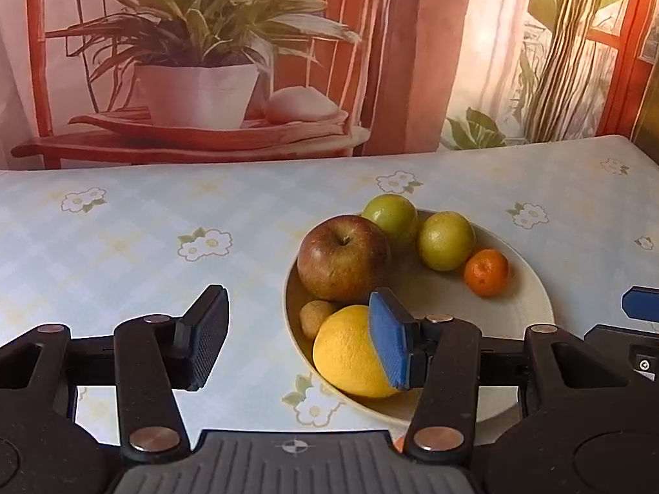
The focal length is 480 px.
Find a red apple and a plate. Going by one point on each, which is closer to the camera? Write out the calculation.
Red apple: at (346, 254), depth ≈ 30.7 cm
Plate: at (425, 292), depth ≈ 35.0 cm
Depths: 30.7 < 35.0
Answer: red apple
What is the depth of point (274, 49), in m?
0.524
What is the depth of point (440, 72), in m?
0.588
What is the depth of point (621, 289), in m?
0.351
